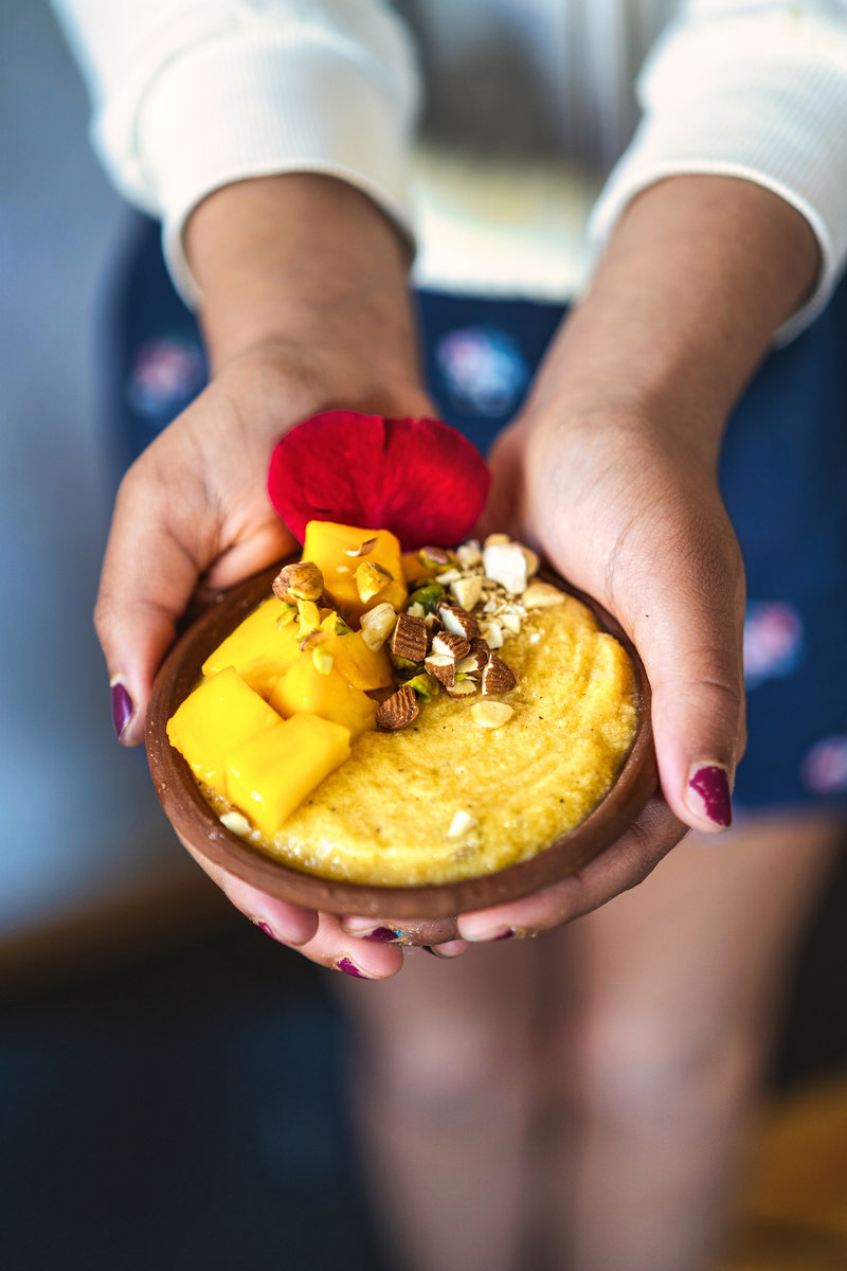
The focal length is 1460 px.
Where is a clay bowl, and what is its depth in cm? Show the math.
Location: (360, 895)
Opposite edges: (150, 754), (607, 845)
Size in pixels = sqrt((607 - 150)^2 + (845 - 754)^2) = 466 px
Real size ≈ 12.3 cm
Depth = focal length * real size / size in pixels = 1460 * 12.3 / 466 = 38.5 cm
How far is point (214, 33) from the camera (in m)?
0.525
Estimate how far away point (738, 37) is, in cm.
51.4
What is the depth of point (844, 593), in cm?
55.9
